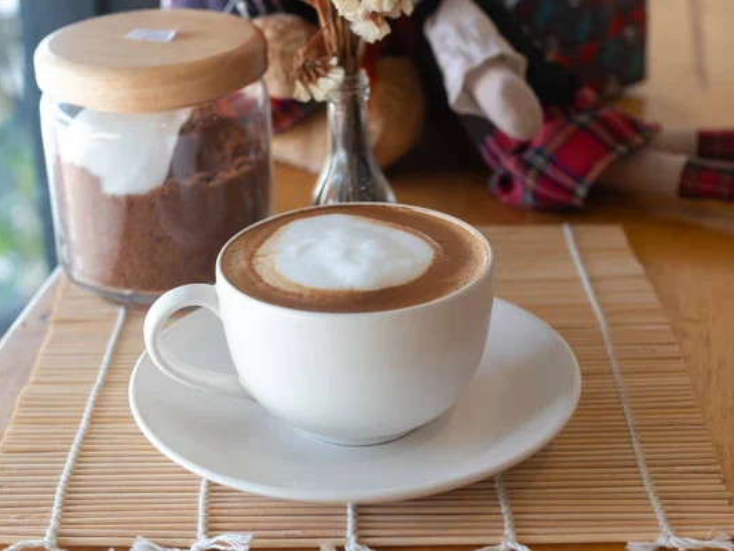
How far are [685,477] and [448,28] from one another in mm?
471

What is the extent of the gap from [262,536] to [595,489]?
0.56 ft

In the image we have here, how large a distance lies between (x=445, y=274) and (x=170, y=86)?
238 millimetres

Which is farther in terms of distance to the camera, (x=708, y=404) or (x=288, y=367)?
(x=708, y=404)

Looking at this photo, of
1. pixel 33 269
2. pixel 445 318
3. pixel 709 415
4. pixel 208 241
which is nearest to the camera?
pixel 445 318

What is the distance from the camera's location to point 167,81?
62 cm

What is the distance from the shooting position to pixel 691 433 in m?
0.55

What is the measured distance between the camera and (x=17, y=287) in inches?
57.0

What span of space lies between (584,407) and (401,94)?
42 cm

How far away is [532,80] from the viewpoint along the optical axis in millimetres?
919

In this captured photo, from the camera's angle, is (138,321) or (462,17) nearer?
(138,321)

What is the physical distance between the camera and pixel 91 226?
0.68m

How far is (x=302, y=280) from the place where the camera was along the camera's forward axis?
19.0 inches

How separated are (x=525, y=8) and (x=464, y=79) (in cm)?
24

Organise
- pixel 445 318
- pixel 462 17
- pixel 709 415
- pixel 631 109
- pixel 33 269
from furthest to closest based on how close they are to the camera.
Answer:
pixel 33 269
pixel 631 109
pixel 462 17
pixel 709 415
pixel 445 318

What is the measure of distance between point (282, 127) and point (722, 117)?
19.6 inches

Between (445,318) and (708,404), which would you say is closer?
(445,318)

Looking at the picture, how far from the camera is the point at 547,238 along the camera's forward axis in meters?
0.82

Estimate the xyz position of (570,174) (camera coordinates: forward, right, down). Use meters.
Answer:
(0.86, 0.18, -0.09)

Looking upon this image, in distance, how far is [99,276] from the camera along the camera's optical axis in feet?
2.30

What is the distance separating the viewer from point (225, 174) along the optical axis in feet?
2.26

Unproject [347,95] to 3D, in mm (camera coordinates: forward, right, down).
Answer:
(724, -14, -132)

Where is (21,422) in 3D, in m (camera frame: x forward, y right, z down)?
(0.57, -0.20, 0.09)
